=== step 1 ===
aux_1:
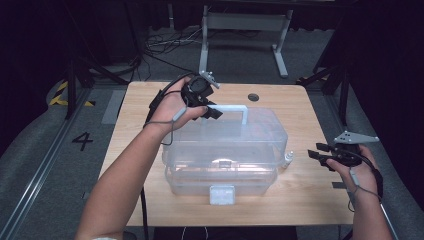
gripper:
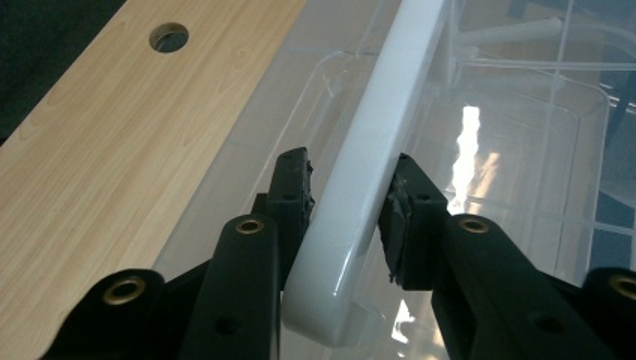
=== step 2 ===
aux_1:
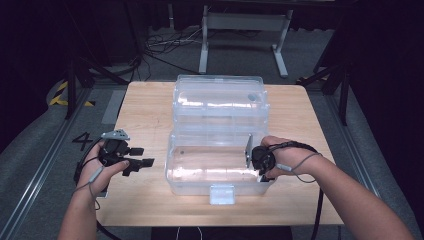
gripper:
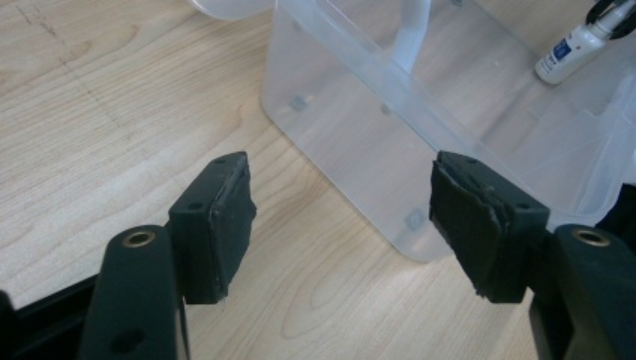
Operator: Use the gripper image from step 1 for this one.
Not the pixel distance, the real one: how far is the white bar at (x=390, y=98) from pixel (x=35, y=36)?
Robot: 161.7 centimeters
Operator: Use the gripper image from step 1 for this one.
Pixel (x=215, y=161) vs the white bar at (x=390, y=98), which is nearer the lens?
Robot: the white bar at (x=390, y=98)
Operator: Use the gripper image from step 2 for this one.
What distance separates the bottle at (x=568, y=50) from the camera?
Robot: 30.9 centimeters
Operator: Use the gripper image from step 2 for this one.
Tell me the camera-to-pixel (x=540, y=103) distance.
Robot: 32.6 centimeters
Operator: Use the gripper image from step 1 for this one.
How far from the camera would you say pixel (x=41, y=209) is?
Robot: 32.9 centimeters
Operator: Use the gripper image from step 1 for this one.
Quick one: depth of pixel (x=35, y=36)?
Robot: 120.0 centimeters
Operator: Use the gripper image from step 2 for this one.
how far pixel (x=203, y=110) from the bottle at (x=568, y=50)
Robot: 33.7 centimeters
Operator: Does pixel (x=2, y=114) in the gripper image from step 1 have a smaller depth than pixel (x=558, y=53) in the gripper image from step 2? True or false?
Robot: false
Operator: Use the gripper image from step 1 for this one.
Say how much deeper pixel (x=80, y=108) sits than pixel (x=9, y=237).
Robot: 5.2 centimeters
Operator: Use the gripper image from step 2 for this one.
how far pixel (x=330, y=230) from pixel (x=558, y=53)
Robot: 29.7 centimeters
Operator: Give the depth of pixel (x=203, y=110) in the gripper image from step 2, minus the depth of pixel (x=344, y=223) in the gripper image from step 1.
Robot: 13.1 centimeters
